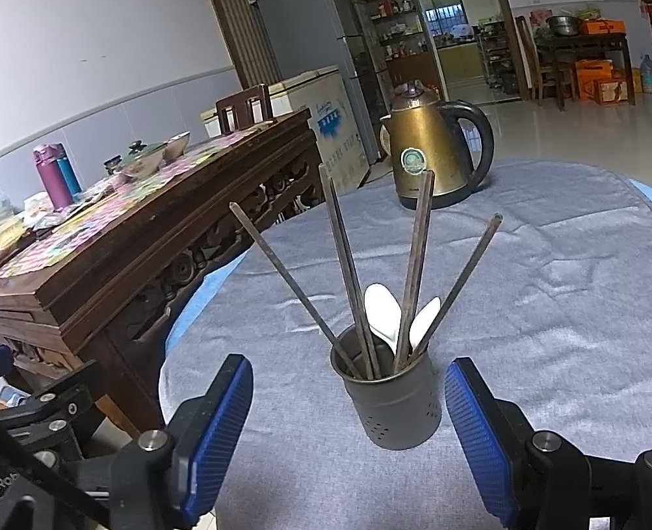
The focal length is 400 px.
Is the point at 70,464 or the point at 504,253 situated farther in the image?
the point at 504,253

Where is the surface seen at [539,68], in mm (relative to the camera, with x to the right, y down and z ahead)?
(2338, -2175, 3574)

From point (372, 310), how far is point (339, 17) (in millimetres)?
3081

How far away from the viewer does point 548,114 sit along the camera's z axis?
3.196m

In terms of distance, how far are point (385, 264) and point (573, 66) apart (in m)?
4.258

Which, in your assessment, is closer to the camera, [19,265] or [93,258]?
[93,258]

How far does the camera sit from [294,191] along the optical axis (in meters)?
1.118

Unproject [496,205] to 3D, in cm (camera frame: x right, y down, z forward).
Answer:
(30.6, -10.6, 66.7)

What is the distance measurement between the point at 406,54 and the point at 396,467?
193.94 inches

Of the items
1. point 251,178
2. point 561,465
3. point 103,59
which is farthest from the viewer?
point 103,59

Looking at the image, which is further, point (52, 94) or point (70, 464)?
point (52, 94)

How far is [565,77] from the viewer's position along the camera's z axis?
3.446 meters

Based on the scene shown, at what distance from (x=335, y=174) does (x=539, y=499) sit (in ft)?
7.808

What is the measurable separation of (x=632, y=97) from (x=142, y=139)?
433.2 centimetres

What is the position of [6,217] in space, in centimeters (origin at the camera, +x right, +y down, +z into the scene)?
(-109.8, -15.4, 103.9)

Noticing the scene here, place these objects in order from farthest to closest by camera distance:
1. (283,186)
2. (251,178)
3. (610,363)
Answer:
(283,186) > (251,178) > (610,363)

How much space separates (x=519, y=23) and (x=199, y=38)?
11.442 feet

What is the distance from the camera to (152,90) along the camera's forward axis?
73.28 inches

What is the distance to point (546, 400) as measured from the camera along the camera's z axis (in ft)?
1.017

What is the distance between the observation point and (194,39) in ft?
7.144

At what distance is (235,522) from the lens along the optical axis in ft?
1.023

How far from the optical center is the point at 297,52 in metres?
2.911

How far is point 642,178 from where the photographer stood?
1.701 meters
